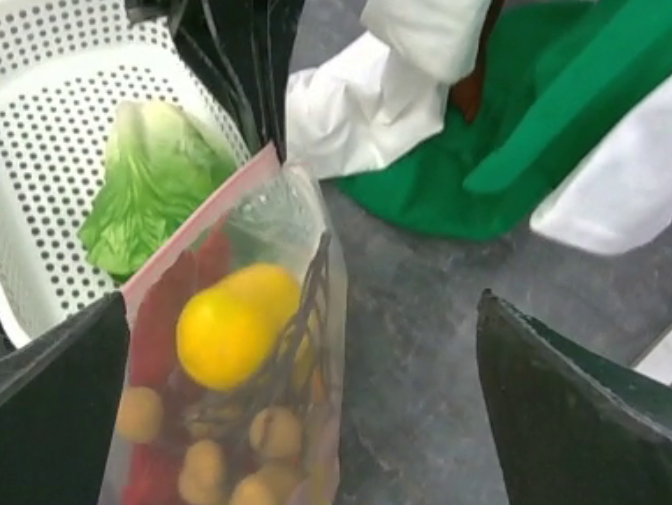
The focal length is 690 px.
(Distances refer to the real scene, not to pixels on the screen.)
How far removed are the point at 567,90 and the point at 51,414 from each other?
28.8cm

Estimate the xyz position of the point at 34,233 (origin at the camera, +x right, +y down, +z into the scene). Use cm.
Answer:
(-25.0, -1.6, 56.0)

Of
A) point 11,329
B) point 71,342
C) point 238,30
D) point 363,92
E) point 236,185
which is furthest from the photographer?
point 363,92

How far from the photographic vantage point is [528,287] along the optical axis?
63.1 centimetres

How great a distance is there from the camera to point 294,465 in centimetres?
36.2

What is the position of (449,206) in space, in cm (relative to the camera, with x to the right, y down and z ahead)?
(10.0, -4.1, 61.6)

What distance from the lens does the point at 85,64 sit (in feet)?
2.084

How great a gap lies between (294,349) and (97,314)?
0.725 ft

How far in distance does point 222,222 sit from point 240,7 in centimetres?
9.6

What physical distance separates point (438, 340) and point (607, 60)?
32.3 centimetres

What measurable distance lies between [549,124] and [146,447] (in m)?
0.250

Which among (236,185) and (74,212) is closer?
(236,185)

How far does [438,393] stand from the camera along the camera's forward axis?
1.874 feet

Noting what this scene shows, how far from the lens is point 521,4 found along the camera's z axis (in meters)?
0.795

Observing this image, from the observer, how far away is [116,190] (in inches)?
20.03

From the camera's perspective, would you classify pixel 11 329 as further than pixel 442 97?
No

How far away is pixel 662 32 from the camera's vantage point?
301mm

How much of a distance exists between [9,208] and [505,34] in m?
0.503

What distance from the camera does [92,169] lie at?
593mm

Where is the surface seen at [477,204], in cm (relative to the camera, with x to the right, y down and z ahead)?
(12.3, -4.2, 60.2)

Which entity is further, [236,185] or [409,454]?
[409,454]

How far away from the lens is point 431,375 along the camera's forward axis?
22.71 inches

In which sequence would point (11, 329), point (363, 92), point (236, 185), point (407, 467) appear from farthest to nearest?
point (363, 92) → point (407, 467) → point (11, 329) → point (236, 185)
